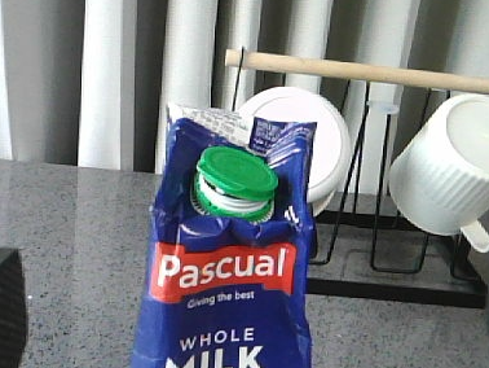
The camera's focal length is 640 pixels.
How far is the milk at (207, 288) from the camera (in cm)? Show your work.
Physical size ≈ 5.7 cm
Endpoints: (146, 282), (305, 299)
Size in the image = √((305 − 146)² + (299 − 282)²) = 160 px
Depth = focal length × physical size / size in the image = 640 × 5.7 / 160 = 22.8 cm
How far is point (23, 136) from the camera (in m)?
0.678
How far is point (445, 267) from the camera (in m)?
0.557
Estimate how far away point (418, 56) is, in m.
0.687
